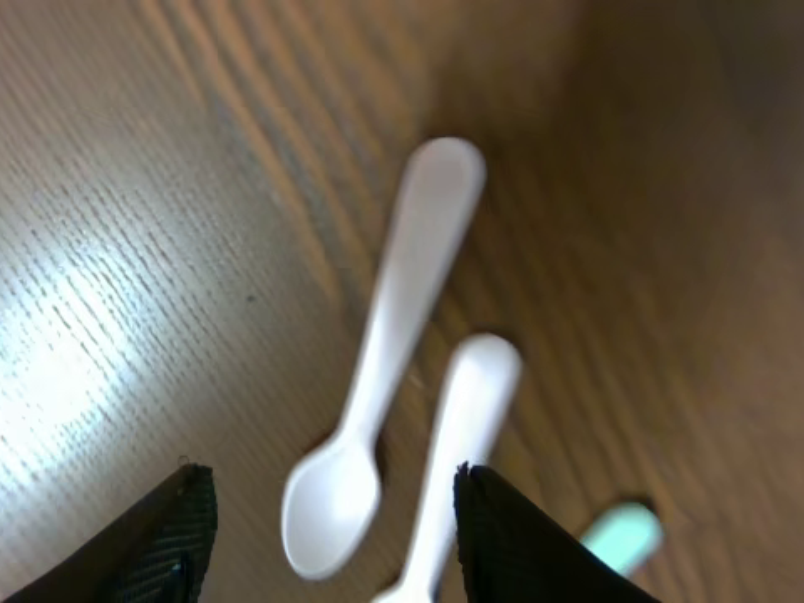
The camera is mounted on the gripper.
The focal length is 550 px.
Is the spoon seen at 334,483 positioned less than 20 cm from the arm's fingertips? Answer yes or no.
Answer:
yes
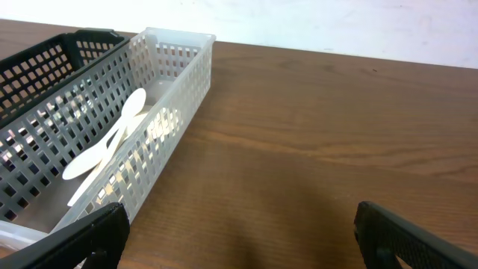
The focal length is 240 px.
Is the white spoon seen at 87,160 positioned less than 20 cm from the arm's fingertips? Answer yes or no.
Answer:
no
